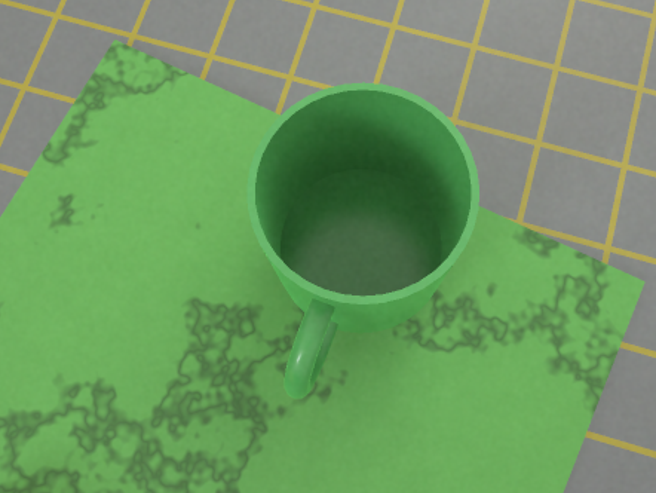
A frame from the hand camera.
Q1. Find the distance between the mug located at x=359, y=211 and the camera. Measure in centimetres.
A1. Depth: 34.1 cm.

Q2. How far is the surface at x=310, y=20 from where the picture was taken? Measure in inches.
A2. Looks like 14.8 in.

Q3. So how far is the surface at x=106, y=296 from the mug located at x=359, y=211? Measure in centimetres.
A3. About 13.3 cm.

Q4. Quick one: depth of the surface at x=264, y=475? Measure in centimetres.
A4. About 31.7 cm from the camera.

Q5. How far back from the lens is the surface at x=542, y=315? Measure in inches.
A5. Looks like 13.0 in.

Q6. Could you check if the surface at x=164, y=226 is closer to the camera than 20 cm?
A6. No.

